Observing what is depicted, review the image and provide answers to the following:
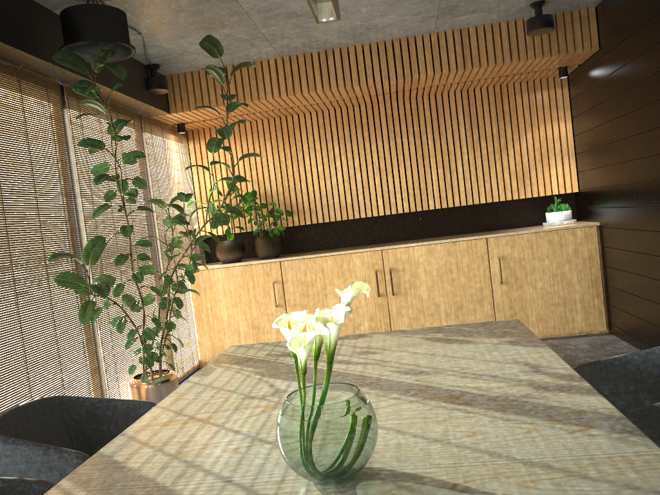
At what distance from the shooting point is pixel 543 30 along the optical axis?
5.48 meters

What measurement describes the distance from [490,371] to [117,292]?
3.48m

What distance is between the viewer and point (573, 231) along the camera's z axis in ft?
21.3

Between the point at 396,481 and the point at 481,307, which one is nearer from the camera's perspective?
the point at 396,481

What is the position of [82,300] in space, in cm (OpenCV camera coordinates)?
(-205, 44, 474)

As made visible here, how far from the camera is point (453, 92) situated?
715cm

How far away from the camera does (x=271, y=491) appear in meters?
1.60

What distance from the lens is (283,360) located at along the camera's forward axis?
3.13m

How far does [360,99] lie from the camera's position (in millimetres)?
6908

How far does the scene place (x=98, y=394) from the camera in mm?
4818

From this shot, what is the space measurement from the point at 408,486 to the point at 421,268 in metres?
5.29

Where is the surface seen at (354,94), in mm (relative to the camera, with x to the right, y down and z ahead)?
(278, -1761, 6575)

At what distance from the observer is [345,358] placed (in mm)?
3021

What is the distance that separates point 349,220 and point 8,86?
14.5 feet

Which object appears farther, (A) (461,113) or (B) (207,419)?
(A) (461,113)

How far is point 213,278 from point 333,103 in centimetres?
260

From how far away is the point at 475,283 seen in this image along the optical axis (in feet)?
21.9

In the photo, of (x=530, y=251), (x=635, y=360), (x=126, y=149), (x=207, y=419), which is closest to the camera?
(x=207, y=419)

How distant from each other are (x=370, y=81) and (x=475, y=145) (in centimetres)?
180

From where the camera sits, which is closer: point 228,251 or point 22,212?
point 22,212

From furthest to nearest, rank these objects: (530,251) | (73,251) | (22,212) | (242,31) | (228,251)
(228,251) → (530,251) → (242,31) → (73,251) → (22,212)

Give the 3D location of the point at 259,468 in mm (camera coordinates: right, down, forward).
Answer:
(-218, 681, 1763)

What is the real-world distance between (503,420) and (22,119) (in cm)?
399
